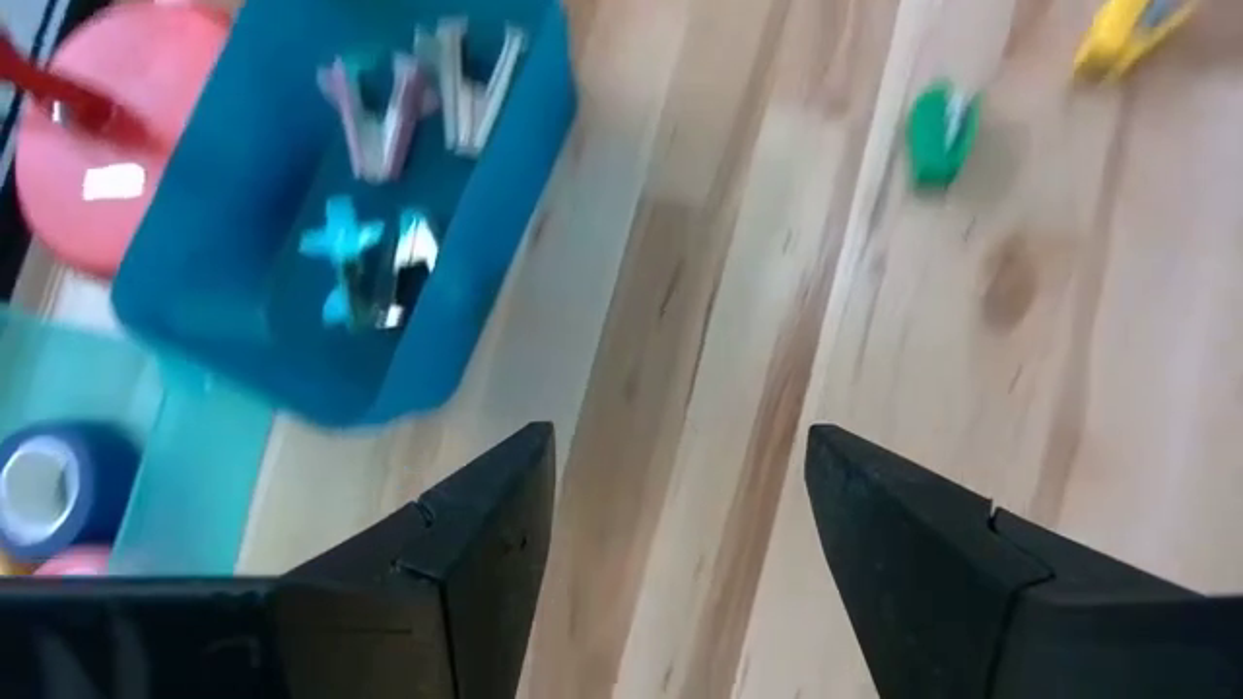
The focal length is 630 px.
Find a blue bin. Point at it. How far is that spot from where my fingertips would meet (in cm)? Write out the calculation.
Where the fingertips would meet: at (684, 465), depth ≈ 11.0 cm
Blue bin: at (218, 290), depth ≈ 28.1 cm
Ahead = object depth - fingertip depth = 28.1 - 11.0 = 17.1 cm
Right of the fingertips ≈ -19.4 cm
Down from the fingertips ≈ -4.9 cm
Total distance = √(ahead² + right² + down²) = √(17.1² + (-19.4)² + (-4.9)²) = 26.3 cm
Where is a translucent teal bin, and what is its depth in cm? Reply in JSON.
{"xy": [80, 375], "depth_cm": 31.7}
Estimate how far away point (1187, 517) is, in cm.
22.3
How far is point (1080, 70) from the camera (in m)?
0.250
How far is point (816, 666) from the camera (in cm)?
23.8
